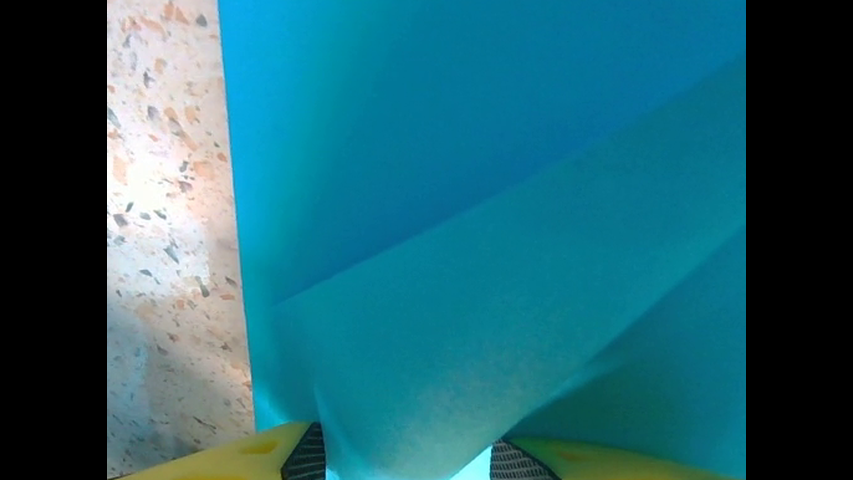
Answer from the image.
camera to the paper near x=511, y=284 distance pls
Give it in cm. approximately 6.9cm
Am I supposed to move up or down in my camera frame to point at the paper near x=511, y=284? up
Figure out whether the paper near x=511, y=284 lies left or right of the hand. right
